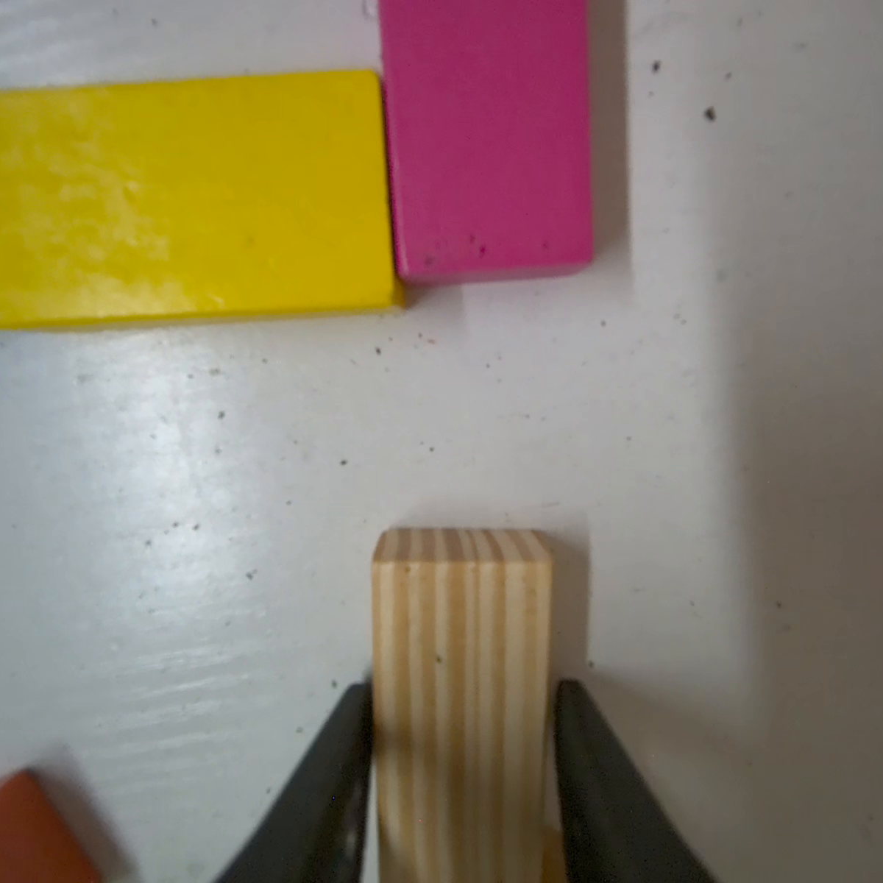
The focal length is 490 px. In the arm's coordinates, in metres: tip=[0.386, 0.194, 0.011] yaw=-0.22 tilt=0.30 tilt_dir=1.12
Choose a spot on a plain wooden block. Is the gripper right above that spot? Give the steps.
Plain wooden block: at (464, 648)
Spot straight below the gripper: (461, 714)
Gap right in the image ~ 0.000 m
Gap up in the image ~ 0.020 m
Image right, in the arm's axes = (cos(yaw), sin(yaw)) = (cos(-0.22), sin(-0.22)) = (0.976, -0.218)
Image up, in the arm's axes = (-sin(yaw), cos(yaw)) = (0.218, 0.976)
Move = gap right * image right + gap up * image up = 0.000 * (0.976, -0.218) + 0.020 * (0.218, 0.976) = (0.004, 0.020) m
Goal = tip + move = (0.386, 0.194) + (0.004, 0.020) = (0.390, 0.214) m
Distance to move = sqrt(0.004**2 + 0.020**2) = 0.02040 m
Lined up (within 0.02 m)? 0.02040 >= 0.02, so no
